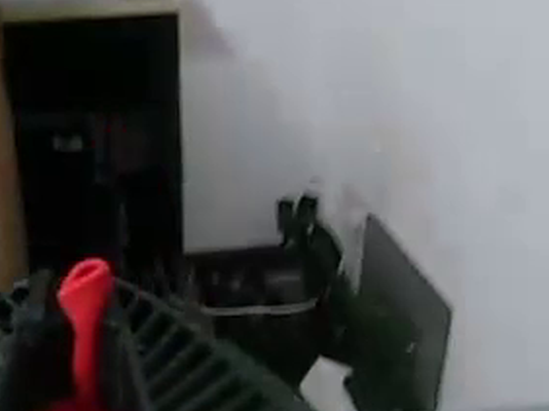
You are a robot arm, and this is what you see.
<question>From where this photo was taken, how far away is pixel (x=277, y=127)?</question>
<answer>approximately 1.54 m</answer>
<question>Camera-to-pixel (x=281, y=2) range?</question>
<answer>approximately 1.43 m</answer>
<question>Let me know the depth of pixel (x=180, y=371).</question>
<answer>approximately 0.11 m</answer>
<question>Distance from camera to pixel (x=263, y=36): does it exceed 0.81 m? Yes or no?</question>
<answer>yes</answer>
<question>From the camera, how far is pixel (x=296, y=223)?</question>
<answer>approximately 1.53 m</answer>
